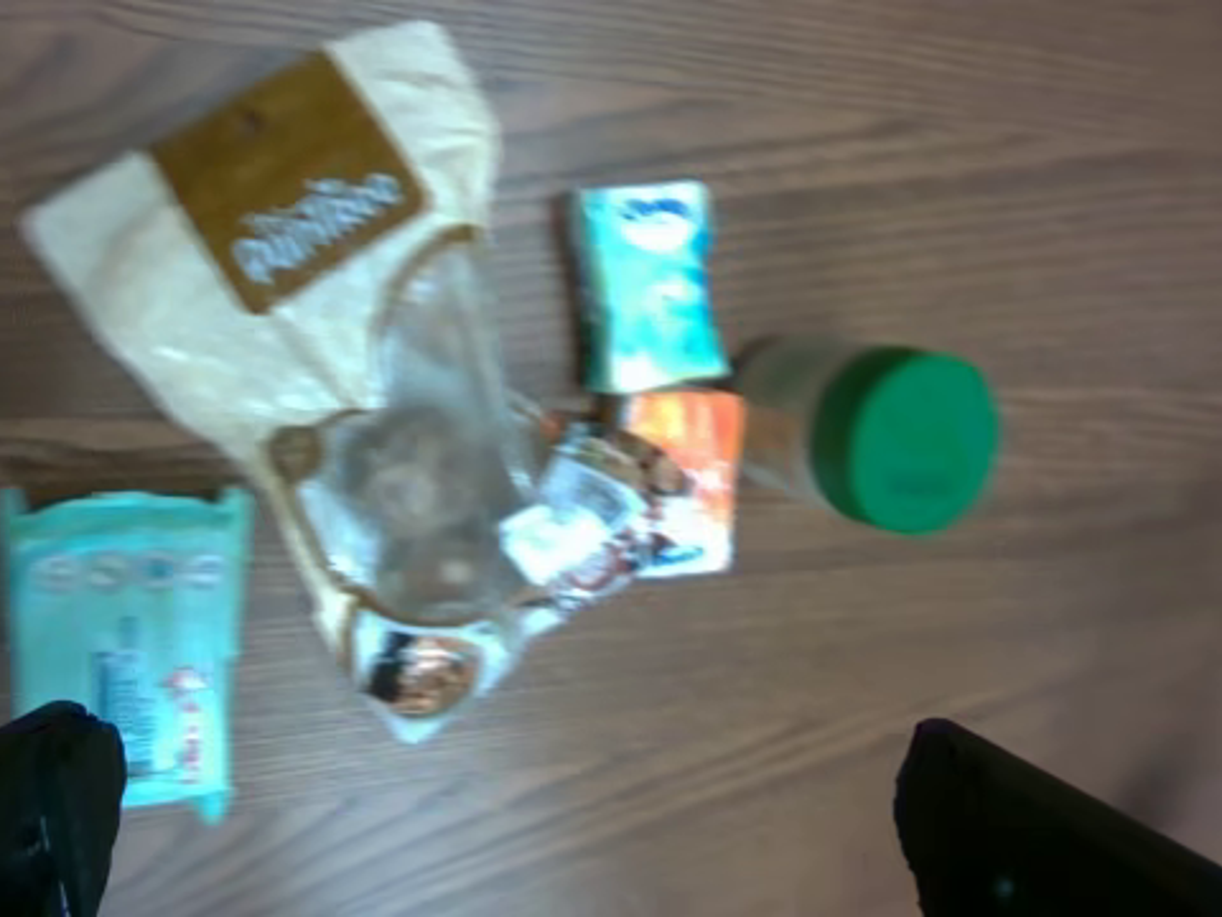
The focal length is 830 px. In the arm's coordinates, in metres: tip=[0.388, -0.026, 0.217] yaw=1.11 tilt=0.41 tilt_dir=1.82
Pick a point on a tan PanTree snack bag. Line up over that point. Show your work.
Tan PanTree snack bag: at (258, 253)
Where the gripper would land: (312, 446)
Gap right in the image ≈ -0.016 m
Gap up in the image ≈ 0.064 m
Image right, in the arm's axes = (cos(yaw), sin(yaw)) = (cos(1.11), sin(1.11)) = (0.445, 0.896)
Image up, in the arm's axes = (-sin(yaw), cos(yaw)) = (-0.896, 0.445)
Move = gap right × image right + gap up × image up = -0.016 × (0.445, 0.896) + 0.064 × (-0.896, 0.445) = (-0.064, 0.014) m
Goal = tip + move = (0.388, -0.026) + (-0.064, 0.014) = (0.324, -0.012) m
Length of the move = √((-0.064)² + 0.014²) = 0.066 m
Lined up before the move (within 0.02 m)? 0.066 ≥ 0.02, so no
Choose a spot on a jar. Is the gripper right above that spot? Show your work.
Jar: at (869, 441)
Where the gripper would land: (312, 446)
Gap right in the image ≈ 0.179 m
Gap up in the image ≈ 0.005 m
Image right, in the arm's axes = (cos(yaw), sin(yaw)) = (cos(1.11), sin(1.11)) = (0.445, 0.896)
Image up, in the arm's axes = (-sin(yaw), cos(yaw)) = (-0.896, 0.445)
Move = gap right × image right + gap up × image up = 0.179 × (0.445, 0.896) + 0.005 × (-0.896, 0.445) = (0.075, 0.163) m
Goal = tip + move = (0.388, -0.026) + (0.075, 0.163) = (0.463, 0.137) m
Length of the move = √(0.075² + 0.163²) = 0.179 m
Lined up (within 0.02 m)? 0.179 ≥ 0.02, so no
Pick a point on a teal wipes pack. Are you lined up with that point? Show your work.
Teal wipes pack: at (123, 559)
Where the gripper would land: (312, 446)
Gap right in the image ≈ -0.063 m
Gap up in the image ≈ -0.035 m
Image right, in the arm's axes = (cos(yaw), sin(yaw)) = (cos(1.11), sin(1.11)) = (0.445, 0.896)
Image up, in the arm's axes = (-sin(yaw), cos(yaw)) = (-0.896, 0.445)
Move = gap right × image right + gap up × image up = -0.063 × (0.445, 0.896) + (-0.035) × (-0.896, 0.445) = (0.003, -0.072) m
Goal = tip + move = (0.388, -0.026) + (0.003, -0.072) = (0.391, -0.098) m
Length of the move = √(0.003² + (-0.072)²) = 0.072 m
Lined up (within 0.02 m)? 0.072 ≥ 0.02, so no
